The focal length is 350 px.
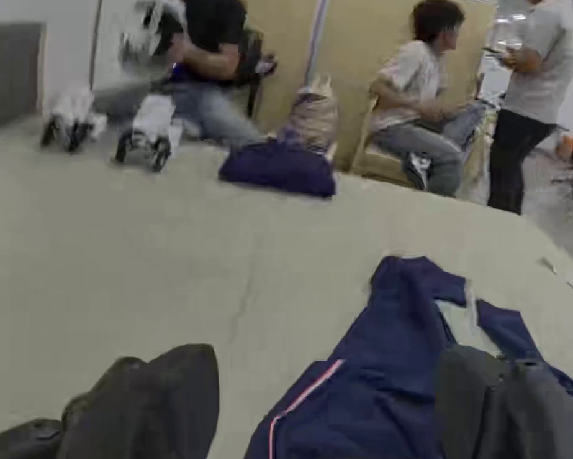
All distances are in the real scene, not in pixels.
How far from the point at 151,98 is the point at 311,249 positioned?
2.144ft

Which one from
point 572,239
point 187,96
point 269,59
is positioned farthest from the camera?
point 572,239

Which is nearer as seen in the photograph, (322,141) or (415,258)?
(415,258)

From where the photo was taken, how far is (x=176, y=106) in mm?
1306

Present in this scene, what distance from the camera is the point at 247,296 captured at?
0.538 meters

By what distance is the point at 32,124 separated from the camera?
1099mm

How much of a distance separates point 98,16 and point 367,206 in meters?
1.594

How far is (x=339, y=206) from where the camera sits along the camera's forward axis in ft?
2.944

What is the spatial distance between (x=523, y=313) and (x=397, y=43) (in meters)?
1.732

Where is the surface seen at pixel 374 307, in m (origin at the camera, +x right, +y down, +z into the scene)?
(0.134, 0.123, 0.531)

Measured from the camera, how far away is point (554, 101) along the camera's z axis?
1.222 metres

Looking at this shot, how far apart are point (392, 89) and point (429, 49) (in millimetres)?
308

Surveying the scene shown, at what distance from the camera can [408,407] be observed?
360mm

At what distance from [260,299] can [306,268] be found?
0.125 metres

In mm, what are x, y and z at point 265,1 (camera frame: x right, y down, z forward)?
(-153, -1301, 1750)

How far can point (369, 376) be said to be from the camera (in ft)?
1.301

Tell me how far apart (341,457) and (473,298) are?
427 millimetres

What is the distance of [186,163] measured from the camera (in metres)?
1.004

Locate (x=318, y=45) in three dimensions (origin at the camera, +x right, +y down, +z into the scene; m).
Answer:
(0.167, -1.072, 1.862)

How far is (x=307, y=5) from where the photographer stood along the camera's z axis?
1.752 metres

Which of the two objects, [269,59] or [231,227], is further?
[269,59]

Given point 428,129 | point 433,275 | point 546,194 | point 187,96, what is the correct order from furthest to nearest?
point 546,194
point 428,129
point 187,96
point 433,275

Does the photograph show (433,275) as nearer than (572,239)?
Yes
